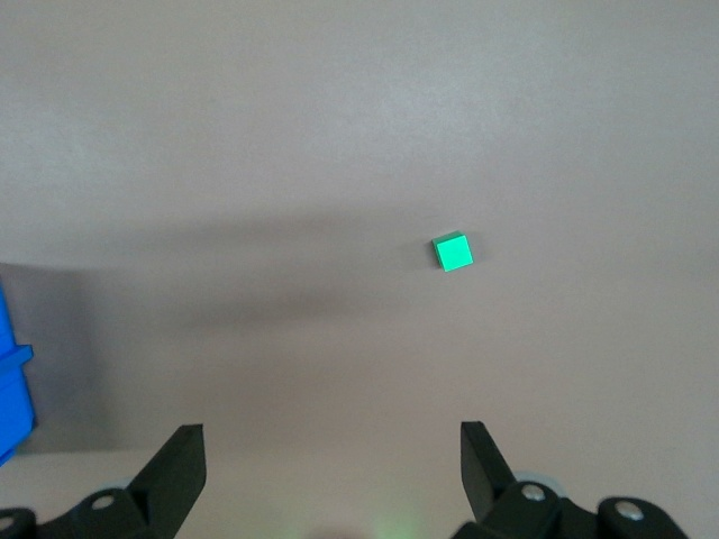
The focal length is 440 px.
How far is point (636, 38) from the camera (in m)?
0.487
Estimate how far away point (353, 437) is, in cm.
61.6
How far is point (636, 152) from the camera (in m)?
0.518
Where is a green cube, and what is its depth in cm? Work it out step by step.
Location: (453, 246)
Edges: (448, 235), (458, 267)
Size in pixels = √((458 - 448)² + (267 - 235)²) = 34 px
True size ≈ 4.1 cm
Distance from the camera = focal length · true size / size in pixels = 440 · 4.1 / 34 = 53.1 cm
